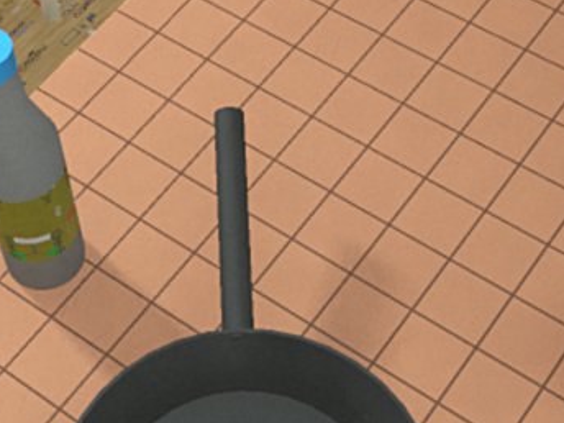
Tell me which of the point at x=100, y=130 and the point at x=312, y=392 sits nearer to the lens. Format: JSON
=> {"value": "point at x=312, y=392"}
what's the real distance the point at x=54, y=277 to the point at x=225, y=128
(in cm) Format: JSON
=> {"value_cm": 16.2}
Give the depth of the point at x=225, y=128 relative to the camera. (in cm) Format: JSON
=> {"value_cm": 85.9}
